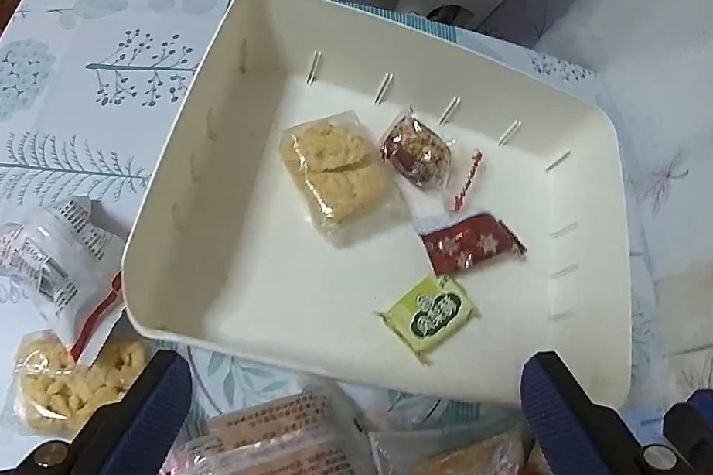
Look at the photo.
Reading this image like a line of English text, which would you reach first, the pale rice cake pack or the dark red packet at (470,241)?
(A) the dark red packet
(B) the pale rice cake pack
B
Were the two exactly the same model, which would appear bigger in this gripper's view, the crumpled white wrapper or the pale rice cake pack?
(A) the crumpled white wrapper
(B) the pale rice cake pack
A
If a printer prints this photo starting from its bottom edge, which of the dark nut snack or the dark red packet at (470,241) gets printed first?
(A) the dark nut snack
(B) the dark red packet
B
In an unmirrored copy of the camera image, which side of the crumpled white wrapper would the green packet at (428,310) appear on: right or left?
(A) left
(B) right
B
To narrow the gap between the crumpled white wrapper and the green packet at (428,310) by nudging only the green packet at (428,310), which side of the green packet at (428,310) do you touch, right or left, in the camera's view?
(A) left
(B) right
B
